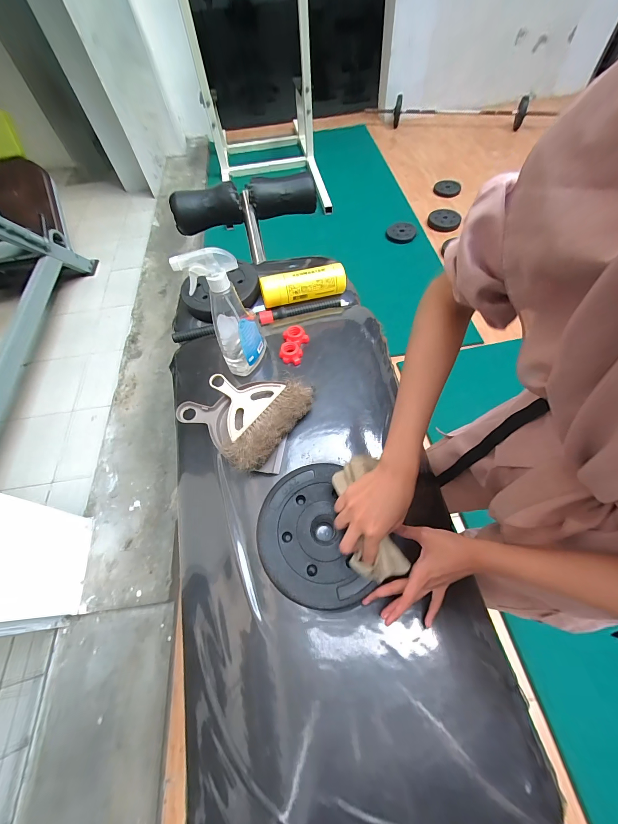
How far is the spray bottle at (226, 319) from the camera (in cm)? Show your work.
Opposite edges: (180, 254), (248, 375)
True span ≈ 23.5 cm
Span in the image = √((248 − 180)² + (375 − 254)²) = 139 px
Focal length ≈ 320 px
Distance = focal length × true span / span in the image = 320 × 23.5 / 139 = 54.1 cm
